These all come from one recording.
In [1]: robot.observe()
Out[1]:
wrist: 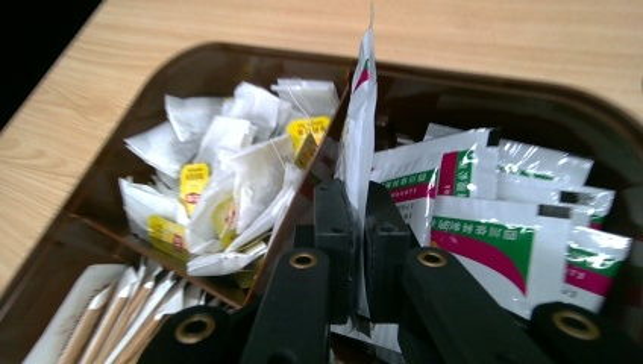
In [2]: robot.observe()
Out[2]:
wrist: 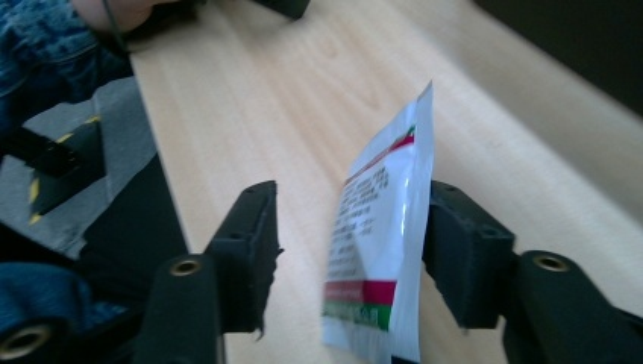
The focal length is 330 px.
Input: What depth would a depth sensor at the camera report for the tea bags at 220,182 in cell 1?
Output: 165 mm
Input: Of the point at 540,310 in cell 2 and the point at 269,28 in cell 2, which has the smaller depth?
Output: The point at 540,310 in cell 2
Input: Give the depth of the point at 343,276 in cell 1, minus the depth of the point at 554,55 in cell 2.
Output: -80 mm
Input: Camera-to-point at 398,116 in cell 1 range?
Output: 182 mm
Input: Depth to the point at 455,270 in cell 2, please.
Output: 76 mm
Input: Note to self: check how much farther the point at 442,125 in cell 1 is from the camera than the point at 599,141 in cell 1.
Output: 47 mm
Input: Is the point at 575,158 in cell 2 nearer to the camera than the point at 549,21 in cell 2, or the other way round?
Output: The point at 575,158 in cell 2
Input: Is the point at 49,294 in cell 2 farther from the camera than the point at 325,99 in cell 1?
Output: Yes
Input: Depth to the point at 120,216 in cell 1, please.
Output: 206 mm
